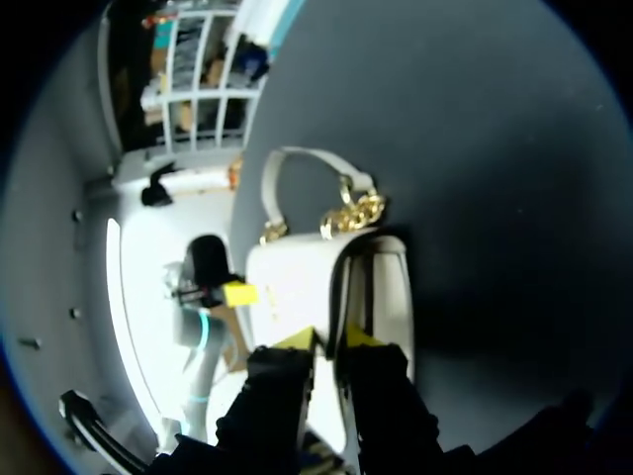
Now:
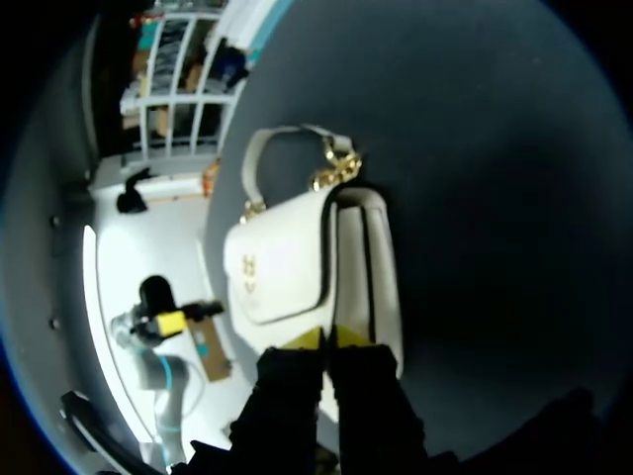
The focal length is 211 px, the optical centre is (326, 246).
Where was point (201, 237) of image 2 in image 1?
[227, 232]
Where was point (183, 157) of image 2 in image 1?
[208, 151]
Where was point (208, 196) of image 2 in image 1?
[234, 190]
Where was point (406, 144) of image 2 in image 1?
[433, 196]
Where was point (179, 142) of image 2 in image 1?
[204, 136]
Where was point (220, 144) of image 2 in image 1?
[245, 138]
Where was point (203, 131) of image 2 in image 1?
[228, 124]
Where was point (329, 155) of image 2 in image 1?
[346, 198]
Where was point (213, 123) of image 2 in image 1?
[237, 116]
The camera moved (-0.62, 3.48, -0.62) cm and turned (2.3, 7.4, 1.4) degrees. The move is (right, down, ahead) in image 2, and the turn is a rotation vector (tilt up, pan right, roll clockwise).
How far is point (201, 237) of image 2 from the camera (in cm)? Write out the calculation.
Match in image 1: (227, 232)
Lens distortion: too large to triangulate
Estimated depth ≈ 252.1 cm
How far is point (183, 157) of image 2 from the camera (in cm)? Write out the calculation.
Match in image 1: (208, 151)
Lens distortion: too large to triangulate
Estimated depth ≈ 267.9 cm
